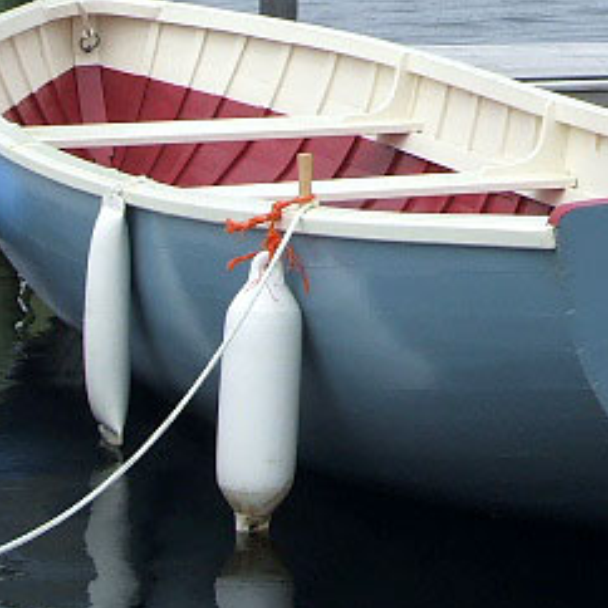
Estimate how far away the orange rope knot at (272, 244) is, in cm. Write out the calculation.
Opposite edges: (307, 194), (307, 294)
Physical span ≈ 27.6 cm
Apparent span = 294 - 194 = 100 px
Focal length ≈ 2390 px
Depth = focal length · physical span / apparent span = 2390 · 27.6 / 100 = 659.6 cm
